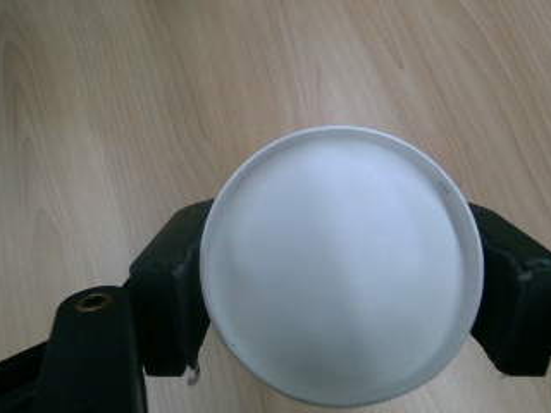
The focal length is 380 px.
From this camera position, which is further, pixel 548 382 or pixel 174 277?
pixel 548 382

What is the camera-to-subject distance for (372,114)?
26.8cm

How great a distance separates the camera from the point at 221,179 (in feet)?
0.884

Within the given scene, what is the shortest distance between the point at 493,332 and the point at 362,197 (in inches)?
1.51

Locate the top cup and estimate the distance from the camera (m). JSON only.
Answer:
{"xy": [341, 262], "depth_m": 0.076}

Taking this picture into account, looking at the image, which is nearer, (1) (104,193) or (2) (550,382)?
(2) (550,382)

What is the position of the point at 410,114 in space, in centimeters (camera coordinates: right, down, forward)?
(9.8, -6.7, 26.5)

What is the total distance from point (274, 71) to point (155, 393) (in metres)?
0.237

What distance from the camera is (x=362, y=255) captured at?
76mm

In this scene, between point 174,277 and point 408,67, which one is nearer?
point 174,277

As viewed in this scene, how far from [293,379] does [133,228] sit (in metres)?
0.221

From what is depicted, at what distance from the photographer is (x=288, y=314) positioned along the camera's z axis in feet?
0.248

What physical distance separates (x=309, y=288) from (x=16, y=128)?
0.308 meters

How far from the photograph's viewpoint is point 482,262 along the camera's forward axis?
0.232 ft

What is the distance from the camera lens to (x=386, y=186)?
7.7cm

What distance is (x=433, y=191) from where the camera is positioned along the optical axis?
7.7 centimetres

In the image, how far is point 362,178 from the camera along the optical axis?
0.078 m

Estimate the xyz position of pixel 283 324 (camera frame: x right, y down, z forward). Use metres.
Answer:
(0.002, 0.024, 0.075)
